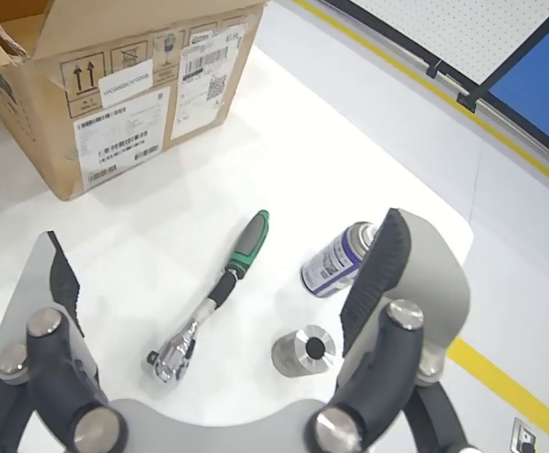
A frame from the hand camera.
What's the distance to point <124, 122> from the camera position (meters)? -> About 0.272 meters from the camera.
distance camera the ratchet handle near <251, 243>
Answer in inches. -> That's 12.6 inches.
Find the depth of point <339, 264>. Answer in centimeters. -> I'd say 30.3 centimeters.
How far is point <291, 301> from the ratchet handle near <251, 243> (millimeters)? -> My estimate is 74 millimeters.
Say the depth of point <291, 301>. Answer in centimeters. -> About 34.1 centimeters.
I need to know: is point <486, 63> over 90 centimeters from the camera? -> Yes
